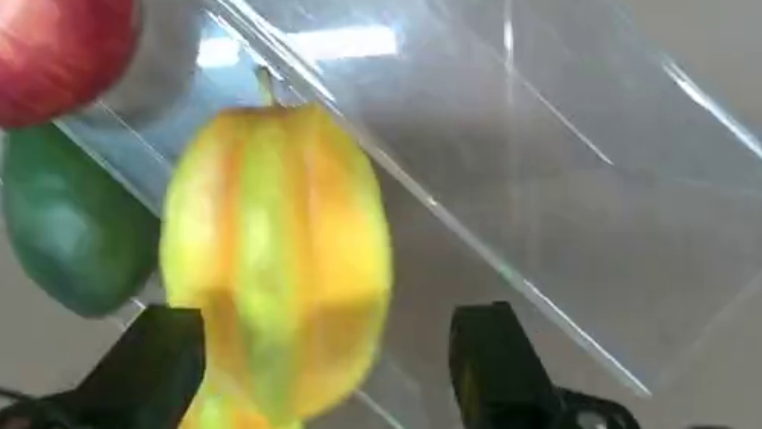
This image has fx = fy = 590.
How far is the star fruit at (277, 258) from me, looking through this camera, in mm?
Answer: Depth: 168 mm.
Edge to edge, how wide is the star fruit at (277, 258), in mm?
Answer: I'd say 71 mm.
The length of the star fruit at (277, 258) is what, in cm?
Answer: Approximately 10.0 cm.
